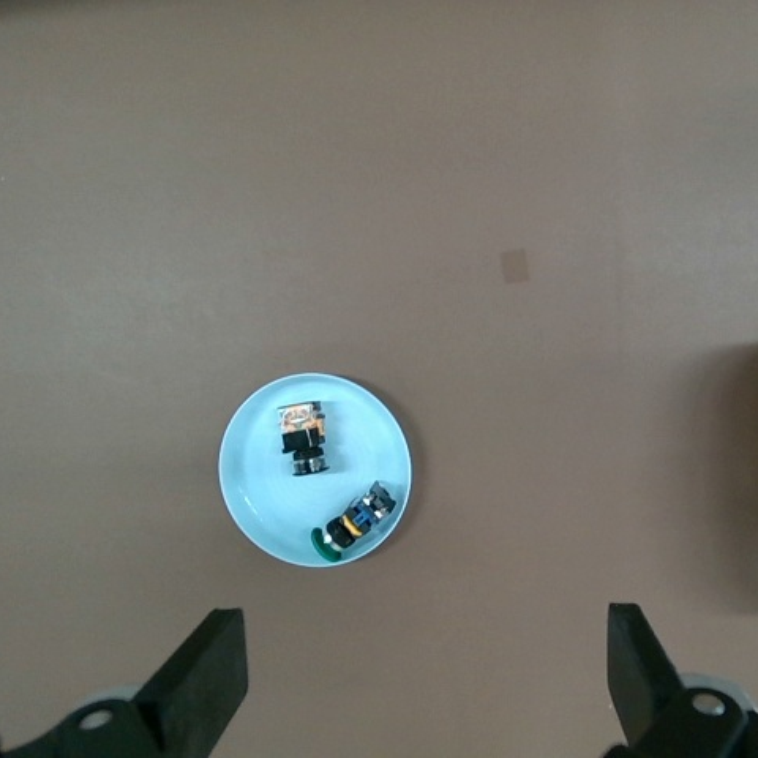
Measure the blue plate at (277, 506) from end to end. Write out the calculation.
True span ≈ 18.1 cm
Opposite edges: (315, 375), (315, 566)
Apparent span = 566 − 375 = 191 px
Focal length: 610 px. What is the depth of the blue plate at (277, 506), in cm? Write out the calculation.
Depth = focal length × true span / apparent span = 610 × 18.1 / 191 = 57.8 cm
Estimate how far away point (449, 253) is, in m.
0.57
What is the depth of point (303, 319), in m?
0.58
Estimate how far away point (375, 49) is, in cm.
56.2
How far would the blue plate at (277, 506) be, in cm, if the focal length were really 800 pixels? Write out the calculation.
Depth = focal length × true span / apparent span = 800 × 18.1 / 191 = 75.8 cm
